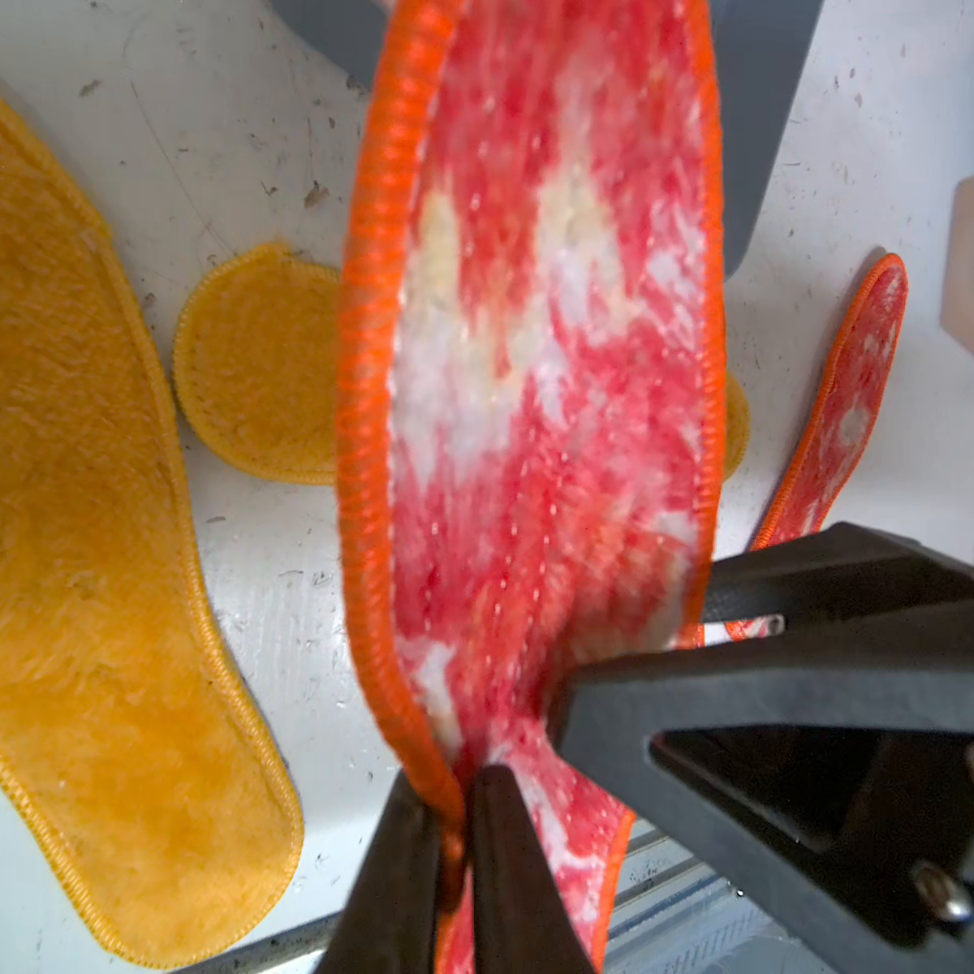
- L/R offset to the yellow insole @ (260, 316) from the tips? (Unit: cm) No need to be exact. Don't use digits.
- left five centimetres
- How much distance separates the camera from the yellow insole @ (260, 316)? (Unit: cm) No need to be exact. Don't use digits.
- fifteen centimetres
